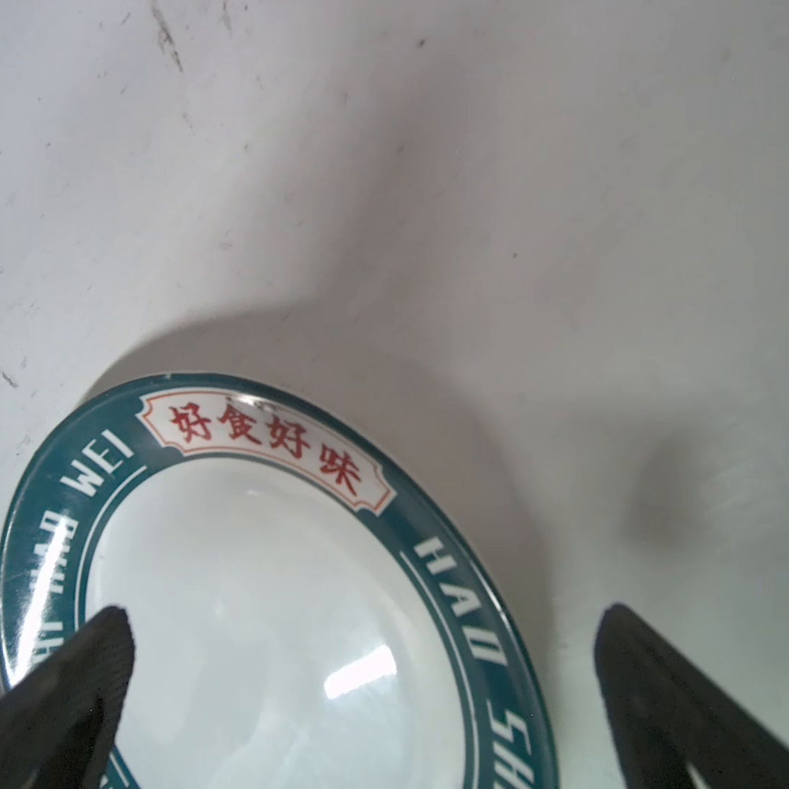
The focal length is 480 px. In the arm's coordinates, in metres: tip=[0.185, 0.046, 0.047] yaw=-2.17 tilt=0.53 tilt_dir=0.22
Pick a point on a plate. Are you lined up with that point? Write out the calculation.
Plate: at (332, 660)
Spot straight below the gripper: (404, 558)
Error right in the picture ≈ -0.025 m
Error up in the picture ≈ -0.040 m
Picture right, in the arm's axes = (cos(yaw), sin(yaw)) = (cos(-2.17), sin(-2.17)) = (-0.564, -0.826)
Picture up, in the arm's axes = (-sin(yaw), cos(yaw)) = (0.826, -0.564)
Move = error right * picture right + error up * picture up = -0.025 * (-0.564, -0.826) + (-0.040) * (0.826, -0.564) = (-0.019, 0.043) m
Target = tip + move = (0.185, 0.046) + (-0.019, 0.043) = (0.166, 0.089) m
Length of the move = sqrt((-0.019)^2 + 0.043^2) = 0.047 m
Lined up (within 0.02 m)? 0.047 >= 0.02, so no
